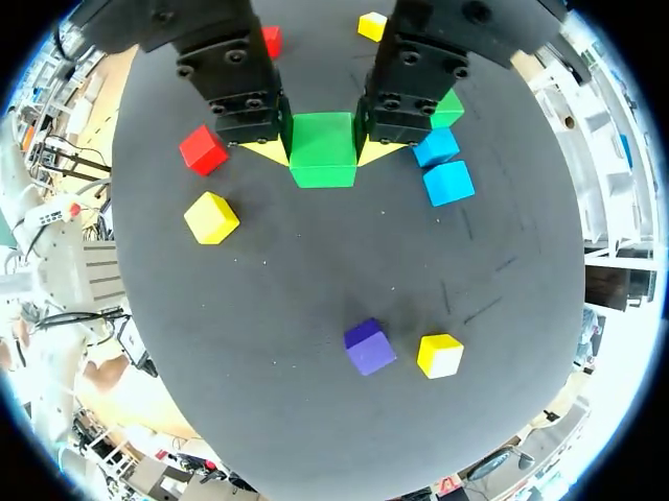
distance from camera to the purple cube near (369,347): 0.15 m
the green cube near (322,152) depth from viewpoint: 0.10 m
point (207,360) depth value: 0.18 m
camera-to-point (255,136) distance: 0.08 m
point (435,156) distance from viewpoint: 0.15 m
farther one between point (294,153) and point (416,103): point (294,153)
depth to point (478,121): 0.18 m
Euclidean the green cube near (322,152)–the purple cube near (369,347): 0.13 m
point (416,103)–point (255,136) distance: 0.06 m
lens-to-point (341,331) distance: 0.18 m
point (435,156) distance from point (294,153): 0.12 m
